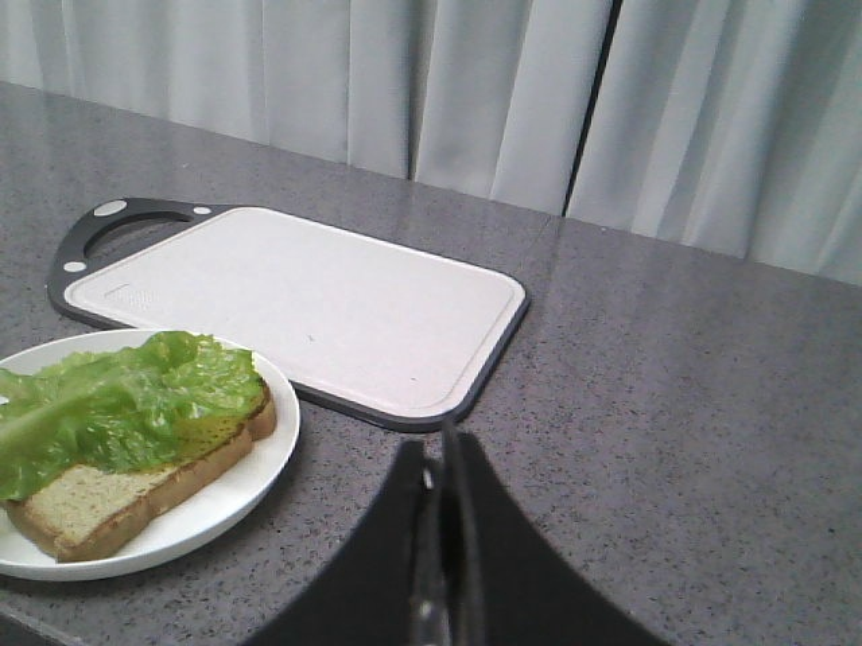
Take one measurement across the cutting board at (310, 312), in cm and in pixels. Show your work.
True span ~ 36.1 cm
Edge pixels: (62, 243), (494, 364)
Apparent span = sqrt((494 - 62)**2 + (364 - 243)**2) = 449 px
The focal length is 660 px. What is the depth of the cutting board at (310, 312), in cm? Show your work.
Depth = focal length * true span / apparent span = 660 * 36.1 / 449 = 53.1 cm
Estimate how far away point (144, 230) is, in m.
0.600
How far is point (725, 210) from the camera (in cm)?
72.4
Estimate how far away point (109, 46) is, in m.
0.903
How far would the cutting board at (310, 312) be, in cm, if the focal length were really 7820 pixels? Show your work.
Depth = focal length * true span / apparent span = 7820 * 36.1 / 449 = 628.7 cm
